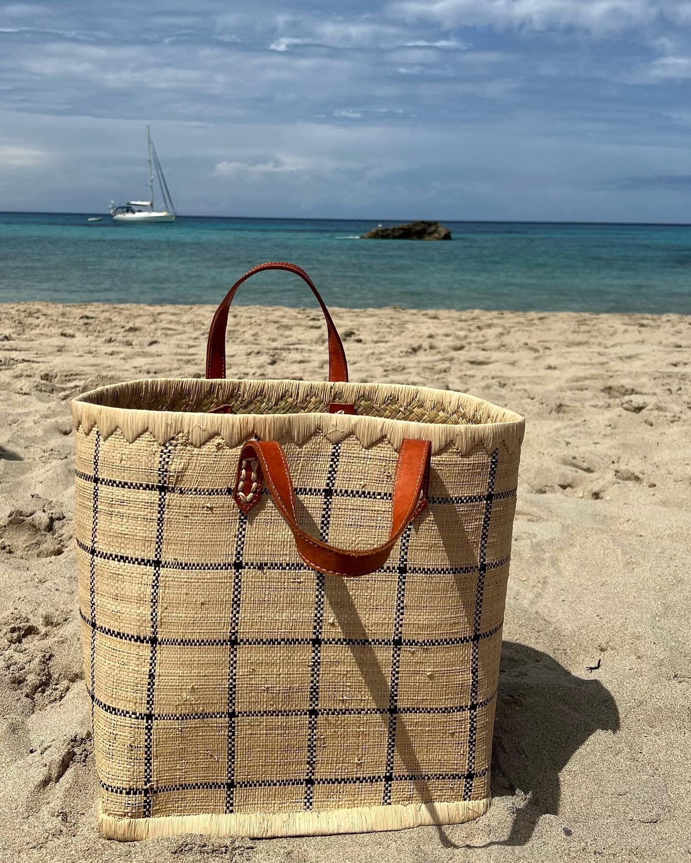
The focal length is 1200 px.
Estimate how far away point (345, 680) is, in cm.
102.3
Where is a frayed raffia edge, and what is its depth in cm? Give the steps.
Pixel: (291, 426)
Edges: (70, 405), (522, 423)
Size in pixels = sqrt((522 - 70)**2 + (423 - 405)**2) = 452 px
Physical size ~ 38.0 cm
Depth = focal length * physical size / size in pixels = 1200 * 38.0 / 452 = 100.9 cm
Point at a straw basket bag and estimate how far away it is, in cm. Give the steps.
Pixel: (292, 599)
Edges: (288, 832), (292, 267)
Size in pixels = sqrt((292 - 288)**2 + (832 - 267)**2) = 565 px
Physical size ~ 48.0 cm
Depth = focal length * physical size / size in pixels = 1200 * 48.0 / 565 = 101.9 cm
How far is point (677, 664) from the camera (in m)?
1.295
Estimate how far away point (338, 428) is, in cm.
99.5
